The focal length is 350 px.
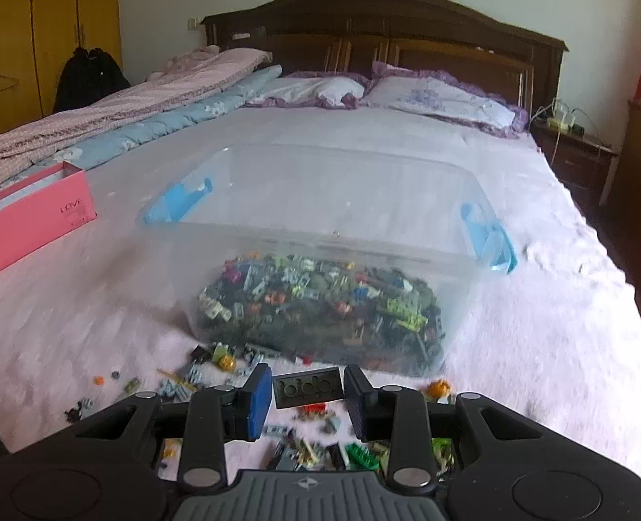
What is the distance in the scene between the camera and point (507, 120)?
53.88 inches

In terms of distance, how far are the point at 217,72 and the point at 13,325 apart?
1.488 metres

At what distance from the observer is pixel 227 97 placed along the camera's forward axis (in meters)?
1.449

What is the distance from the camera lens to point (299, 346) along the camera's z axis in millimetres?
306

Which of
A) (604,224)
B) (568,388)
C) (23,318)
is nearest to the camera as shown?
(568,388)

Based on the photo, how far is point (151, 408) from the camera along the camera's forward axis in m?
0.076

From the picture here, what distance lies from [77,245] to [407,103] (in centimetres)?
142.5

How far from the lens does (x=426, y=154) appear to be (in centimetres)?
90.6

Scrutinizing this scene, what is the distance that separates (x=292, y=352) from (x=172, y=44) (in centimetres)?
265.5

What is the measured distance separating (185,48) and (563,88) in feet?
7.854

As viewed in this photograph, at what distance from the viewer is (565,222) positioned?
61.8cm

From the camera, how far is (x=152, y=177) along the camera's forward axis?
0.737m

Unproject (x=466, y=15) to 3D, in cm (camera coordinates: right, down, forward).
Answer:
(76.1, -128.1, 142.7)

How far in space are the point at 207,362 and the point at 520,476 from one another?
11.65 inches

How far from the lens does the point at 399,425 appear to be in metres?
0.074

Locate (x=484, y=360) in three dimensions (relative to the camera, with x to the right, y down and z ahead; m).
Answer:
(0.162, 0.095, 0.316)

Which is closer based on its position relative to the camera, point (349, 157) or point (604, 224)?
point (349, 157)

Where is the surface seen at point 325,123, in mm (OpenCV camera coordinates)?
(21, -468, 1165)

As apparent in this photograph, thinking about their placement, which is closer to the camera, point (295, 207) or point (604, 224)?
point (295, 207)

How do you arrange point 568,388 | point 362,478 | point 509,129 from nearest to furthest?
point 362,478 < point 568,388 < point 509,129

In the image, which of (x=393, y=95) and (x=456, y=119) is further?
(x=393, y=95)

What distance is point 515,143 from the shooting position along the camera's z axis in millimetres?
1169

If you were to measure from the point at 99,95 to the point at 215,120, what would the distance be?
4.959 ft
